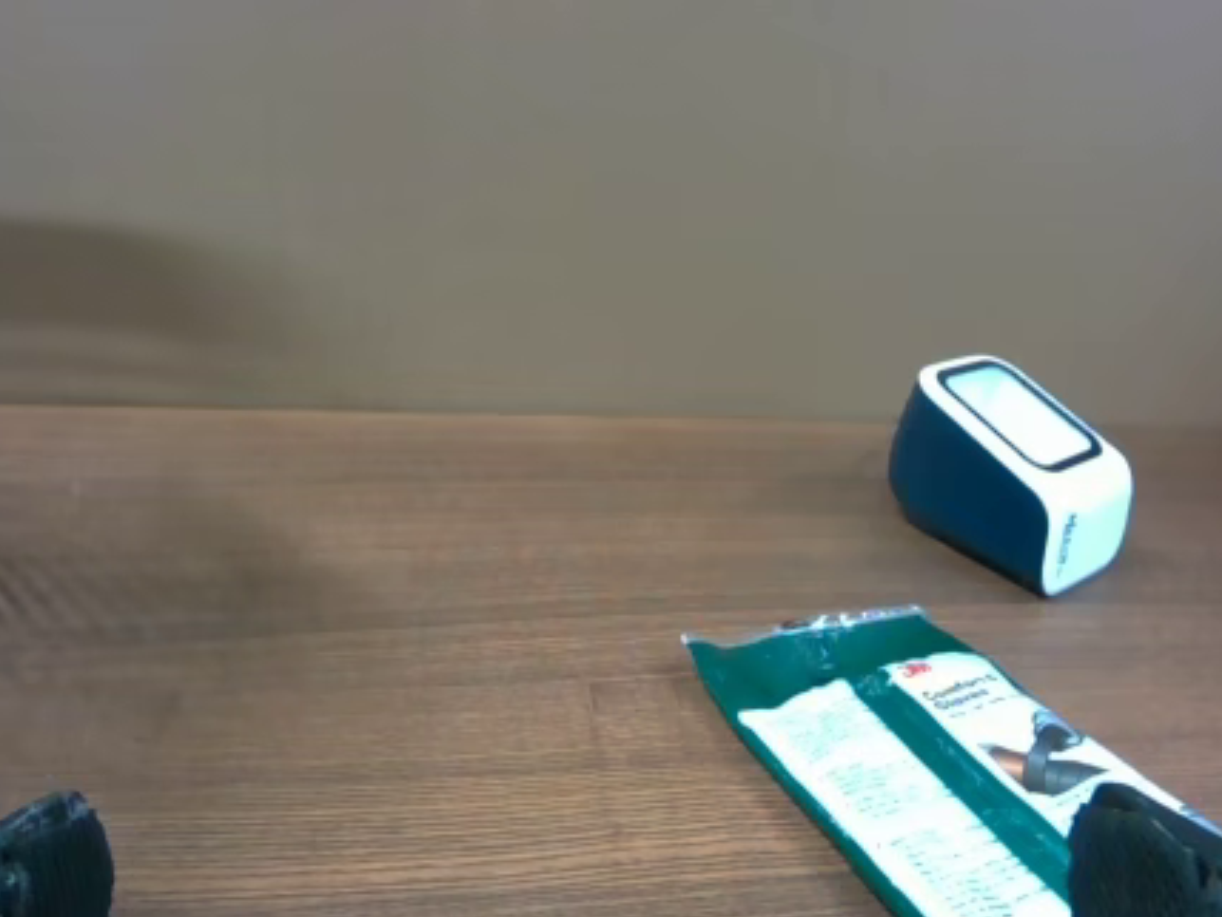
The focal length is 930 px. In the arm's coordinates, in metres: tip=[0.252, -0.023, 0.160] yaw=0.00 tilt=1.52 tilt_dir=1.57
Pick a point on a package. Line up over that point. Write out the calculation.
Package: pixel (935, 767)
Spot straight below the gripper: below the picture
Gap right in the picture ≈ 0.145 m
Gap up in the picture ≈ 0.190 m
Picture right, in the arm's axes = (cos(yaw), sin(yaw)) = (cos(0.00), sin(0.00)) = (1.000, 0.000)
Picture up, in the arm's axes = (-sin(yaw), cos(yaw)) = (0.000, 1.000)
Move = gap right × picture right + gap up × picture up = 0.145 × (1.000, 0.000) + 0.190 × (0.000, 1.000) = (0.145, 0.190) m
Goal = tip + move = (0.252, -0.023) + (0.145, 0.190) = (0.397, 0.167) m
Length of the move = √(0.145² + 0.190²) = 0.239 m
Already lined up (within 0.02 m)? 0.239 ≥ 0.02, so no
